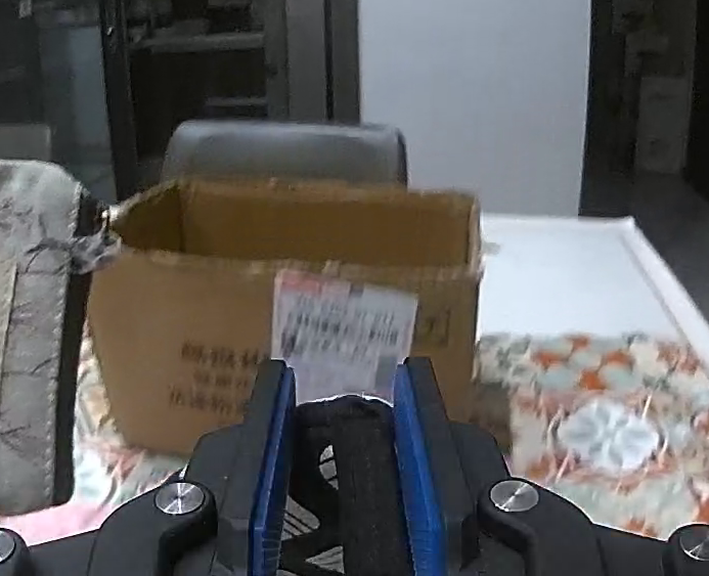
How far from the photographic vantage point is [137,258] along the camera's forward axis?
332 mm

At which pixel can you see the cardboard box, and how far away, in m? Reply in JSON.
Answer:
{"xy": [293, 295], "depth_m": 0.323}

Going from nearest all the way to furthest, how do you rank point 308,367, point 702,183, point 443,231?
point 308,367, point 443,231, point 702,183

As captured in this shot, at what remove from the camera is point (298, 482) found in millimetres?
110

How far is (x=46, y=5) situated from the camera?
1.657 meters

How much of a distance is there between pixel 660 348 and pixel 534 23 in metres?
1.151

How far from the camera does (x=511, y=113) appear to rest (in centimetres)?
151.1

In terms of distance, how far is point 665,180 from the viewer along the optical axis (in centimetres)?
329.9

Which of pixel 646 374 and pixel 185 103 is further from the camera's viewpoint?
pixel 185 103

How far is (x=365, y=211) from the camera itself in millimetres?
446

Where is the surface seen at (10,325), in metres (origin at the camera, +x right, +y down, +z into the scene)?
(-0.092, 0.012, 0.152)

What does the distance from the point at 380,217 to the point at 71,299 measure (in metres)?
0.307

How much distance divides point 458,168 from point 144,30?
290.3 cm

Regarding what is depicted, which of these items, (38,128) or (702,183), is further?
(702,183)

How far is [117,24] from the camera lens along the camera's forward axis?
1.637 m

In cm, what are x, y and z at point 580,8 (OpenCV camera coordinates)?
(56.2, -67.0, 136.8)

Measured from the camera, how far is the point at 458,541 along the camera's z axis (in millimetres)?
74

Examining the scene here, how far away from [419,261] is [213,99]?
336.6 centimetres
